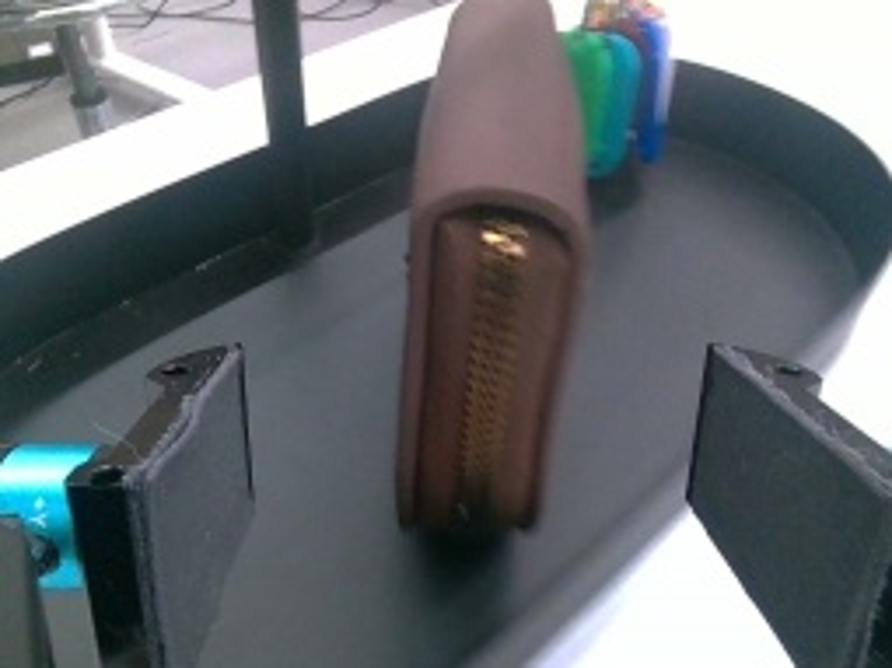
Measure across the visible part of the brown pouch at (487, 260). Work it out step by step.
Actual size ~ 2.6 cm
Endpoints: (411, 257), (583, 265)
Apparent size = sqrt((583 - 411)**2 + (265 - 257)**2) = 172 px
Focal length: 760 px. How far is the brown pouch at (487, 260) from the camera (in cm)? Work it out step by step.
Depth = focal length * actual size / apparent size = 760 * 2.6 / 172 = 11.5 cm
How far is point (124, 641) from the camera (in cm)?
7.7
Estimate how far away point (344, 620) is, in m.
0.157
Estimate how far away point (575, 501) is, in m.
0.177
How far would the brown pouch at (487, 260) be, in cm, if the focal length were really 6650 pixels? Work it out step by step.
Depth = focal length * actual size / apparent size = 6650 * 2.6 / 172 = 100.5 cm
